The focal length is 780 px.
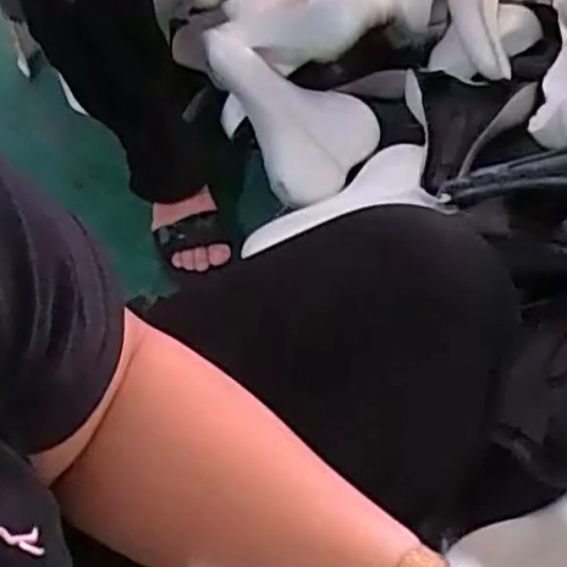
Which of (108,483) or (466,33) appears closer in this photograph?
(108,483)

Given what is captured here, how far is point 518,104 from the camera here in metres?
0.849

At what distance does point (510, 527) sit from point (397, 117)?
1.921 ft

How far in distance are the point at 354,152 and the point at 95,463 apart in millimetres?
665

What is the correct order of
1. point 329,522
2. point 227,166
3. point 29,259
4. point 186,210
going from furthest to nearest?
point 227,166 > point 186,210 > point 329,522 > point 29,259

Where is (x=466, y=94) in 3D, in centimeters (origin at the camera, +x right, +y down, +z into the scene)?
(22.3, -23.0, 93.7)

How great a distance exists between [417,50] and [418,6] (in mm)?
76

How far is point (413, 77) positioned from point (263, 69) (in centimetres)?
18.5

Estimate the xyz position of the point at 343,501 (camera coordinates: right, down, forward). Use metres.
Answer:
(0.027, 0.095, 0.350)

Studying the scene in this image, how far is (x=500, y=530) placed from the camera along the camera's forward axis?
1.902ft

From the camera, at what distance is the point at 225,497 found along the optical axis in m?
0.344

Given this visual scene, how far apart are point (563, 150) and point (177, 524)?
52.5 cm

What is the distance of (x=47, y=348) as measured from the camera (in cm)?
29.1

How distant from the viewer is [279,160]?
3.257ft

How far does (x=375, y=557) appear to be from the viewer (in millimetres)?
332

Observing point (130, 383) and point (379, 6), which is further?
point (379, 6)

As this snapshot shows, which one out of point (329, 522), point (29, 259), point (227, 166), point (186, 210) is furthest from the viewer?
point (227, 166)

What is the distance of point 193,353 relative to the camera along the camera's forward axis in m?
0.388

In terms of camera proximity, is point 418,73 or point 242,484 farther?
point 418,73

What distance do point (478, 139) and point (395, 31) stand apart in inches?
6.87

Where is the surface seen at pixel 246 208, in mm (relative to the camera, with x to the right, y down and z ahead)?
(-50, -101, 1052)

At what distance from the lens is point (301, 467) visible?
35.6 centimetres

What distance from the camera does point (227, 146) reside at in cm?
101.4
